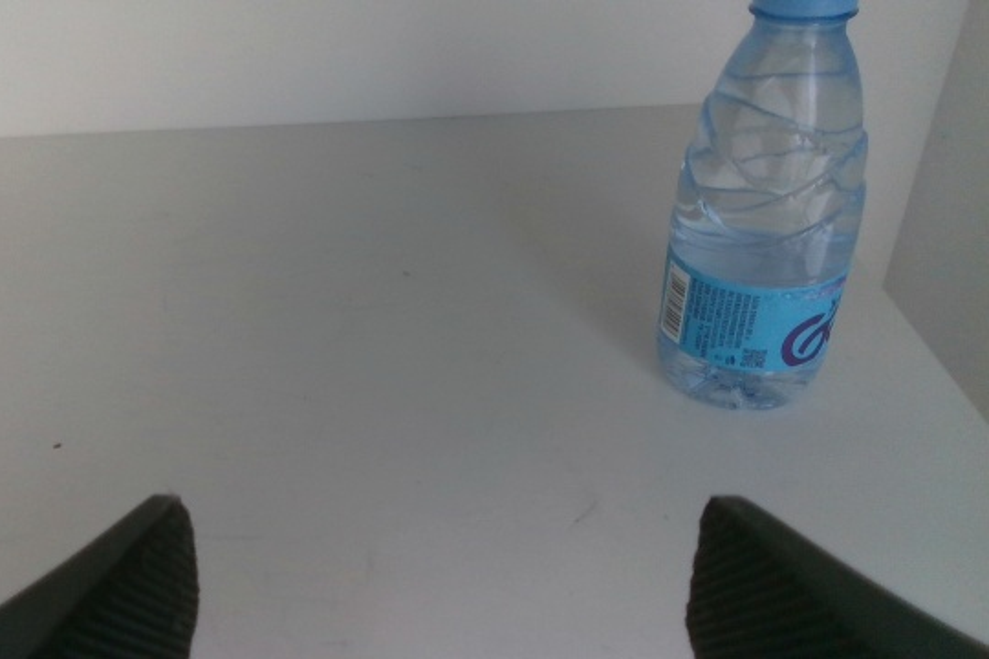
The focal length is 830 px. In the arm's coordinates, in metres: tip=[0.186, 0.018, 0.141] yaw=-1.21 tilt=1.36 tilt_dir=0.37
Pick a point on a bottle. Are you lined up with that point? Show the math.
Bottle: at (766, 213)
Spot straight below the gripper: below the image
Offset right in the image ≈ 0.115 m
Offset up in the image ≈ 0.180 m
Image right, in the arm's axes = (cos(yaw), sin(yaw)) = (cos(-1.21), sin(-1.21)) = (0.353, -0.936)
Image up, in the arm's axes = (-sin(yaw), cos(yaw)) = (0.936, 0.353)
Move = offset right * image right + offset up * image up = 0.115 * (0.353, -0.936) + 0.180 * (0.936, 0.353) = (0.209, -0.044) m
Goal = tip + move = (0.186, 0.018) + (0.209, -0.044) = (0.395, -0.026) m
Distance to move = sqrt(0.209^2 + (-0.044)^2) = 0.214 m
Lined up (within 0.02 m)? 0.214 >= 0.02, so no
